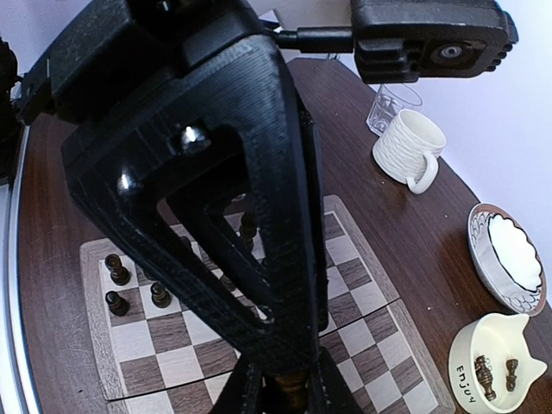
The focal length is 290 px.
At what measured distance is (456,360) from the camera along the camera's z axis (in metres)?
0.26

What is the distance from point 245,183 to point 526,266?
0.49 meters

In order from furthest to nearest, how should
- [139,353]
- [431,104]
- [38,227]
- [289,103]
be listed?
1. [431,104]
2. [38,227]
3. [139,353]
4. [289,103]

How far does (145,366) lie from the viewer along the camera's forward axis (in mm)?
183

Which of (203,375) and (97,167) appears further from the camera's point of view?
(203,375)

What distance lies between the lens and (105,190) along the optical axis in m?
0.06

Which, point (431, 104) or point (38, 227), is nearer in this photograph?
point (38, 227)

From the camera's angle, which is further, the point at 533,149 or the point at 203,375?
the point at 533,149

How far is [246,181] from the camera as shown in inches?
4.11

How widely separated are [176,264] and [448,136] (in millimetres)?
624

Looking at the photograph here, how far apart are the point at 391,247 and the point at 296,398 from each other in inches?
12.17

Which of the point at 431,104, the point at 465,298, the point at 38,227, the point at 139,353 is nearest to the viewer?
the point at 139,353

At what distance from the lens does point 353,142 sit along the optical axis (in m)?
0.47

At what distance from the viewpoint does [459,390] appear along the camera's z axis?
23.5 cm

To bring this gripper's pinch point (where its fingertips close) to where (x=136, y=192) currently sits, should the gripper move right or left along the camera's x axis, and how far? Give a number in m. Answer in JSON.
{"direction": "left", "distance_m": 0.036}

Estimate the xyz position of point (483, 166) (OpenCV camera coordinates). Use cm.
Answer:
(40.4, -7.5, 48.3)

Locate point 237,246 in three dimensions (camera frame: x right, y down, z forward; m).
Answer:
(-0.016, 0.016, 0.109)

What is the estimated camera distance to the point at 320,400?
0.211 feet

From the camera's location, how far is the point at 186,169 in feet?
0.22

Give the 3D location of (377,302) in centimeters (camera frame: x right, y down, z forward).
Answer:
(9.6, 9.7, 26.9)

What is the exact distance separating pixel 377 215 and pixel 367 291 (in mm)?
137

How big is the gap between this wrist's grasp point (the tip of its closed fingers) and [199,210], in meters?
0.06

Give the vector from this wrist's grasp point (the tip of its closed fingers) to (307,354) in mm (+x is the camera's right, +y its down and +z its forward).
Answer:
(5, -17, -25)

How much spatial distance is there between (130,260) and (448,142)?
0.60 m

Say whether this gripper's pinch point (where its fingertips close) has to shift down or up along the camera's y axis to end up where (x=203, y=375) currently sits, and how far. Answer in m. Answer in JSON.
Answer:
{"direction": "down", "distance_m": 0.075}

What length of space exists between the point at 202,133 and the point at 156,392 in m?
0.21

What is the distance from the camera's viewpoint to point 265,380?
7.6 cm
